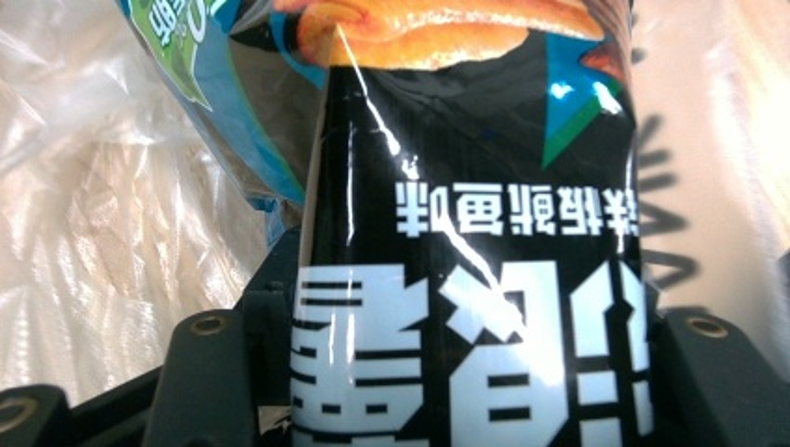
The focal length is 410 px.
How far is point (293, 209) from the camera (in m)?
0.109
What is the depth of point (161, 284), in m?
0.164
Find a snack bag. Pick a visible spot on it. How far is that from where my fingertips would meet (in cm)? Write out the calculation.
Where the fingertips would meet: at (426, 246), depth ≈ 11.2 cm
Snack bag: at (470, 339), depth ≈ 5.9 cm
Forward = object depth - fingertip depth = 5.9 - 11.2 = -5.3 cm
Right of the fingertips ≈ 0.2 cm
Down from the fingertips ≈ 1.1 cm
Distance = sqrt(forward^2 + right^2 + down^2) = sqrt((-5.3)^2 + 0.2^2 + 1.1^2) = 5.4 cm
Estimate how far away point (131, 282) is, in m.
0.161
